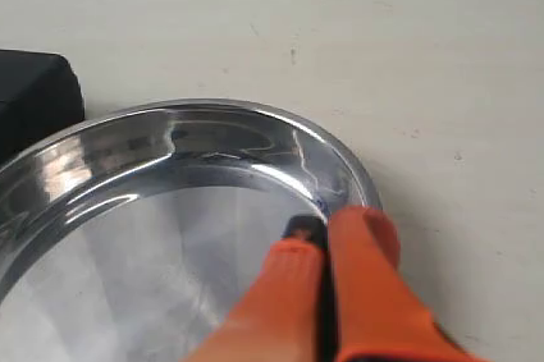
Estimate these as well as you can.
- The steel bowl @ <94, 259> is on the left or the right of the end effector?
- I'm going with left.
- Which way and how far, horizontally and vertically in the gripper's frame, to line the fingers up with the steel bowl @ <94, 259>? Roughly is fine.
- Go 13 centimeters to the left and 14 centimeters down.
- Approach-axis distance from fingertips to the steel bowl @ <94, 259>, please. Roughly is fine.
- I'd say 20 centimeters.
